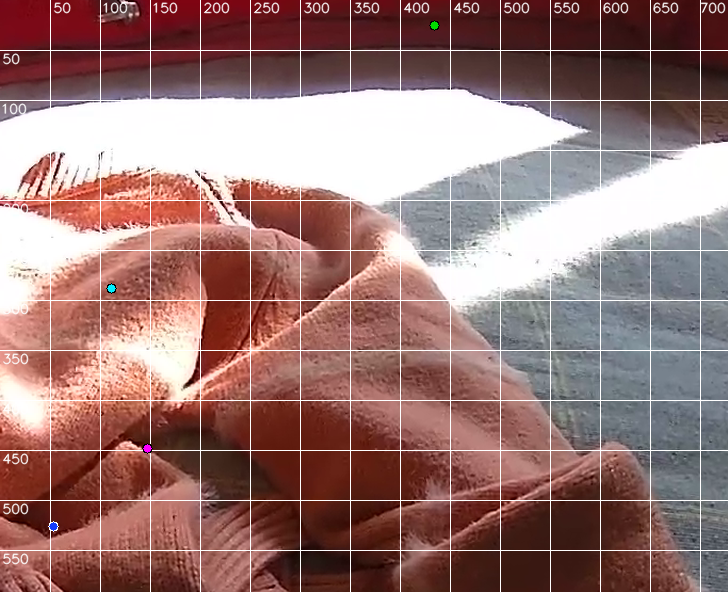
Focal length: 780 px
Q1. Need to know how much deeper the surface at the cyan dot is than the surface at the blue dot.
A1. Roughly 57 millimetres farther from the camera.

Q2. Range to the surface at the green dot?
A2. Approximately 735 millimetres.

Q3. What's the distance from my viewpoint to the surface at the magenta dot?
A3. About 296 millimetres from the camera.

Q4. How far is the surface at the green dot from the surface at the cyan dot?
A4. It's about 524 millimetres.

